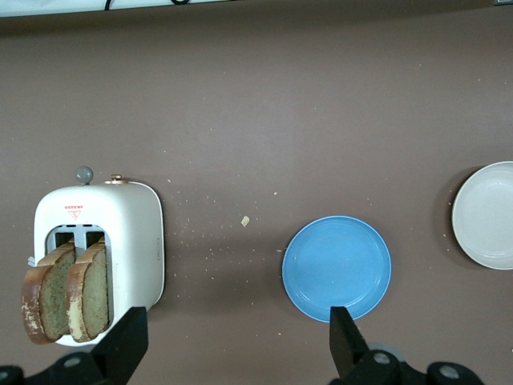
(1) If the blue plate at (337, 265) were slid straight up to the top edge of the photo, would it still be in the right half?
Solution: yes
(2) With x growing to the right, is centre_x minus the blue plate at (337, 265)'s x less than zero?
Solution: yes
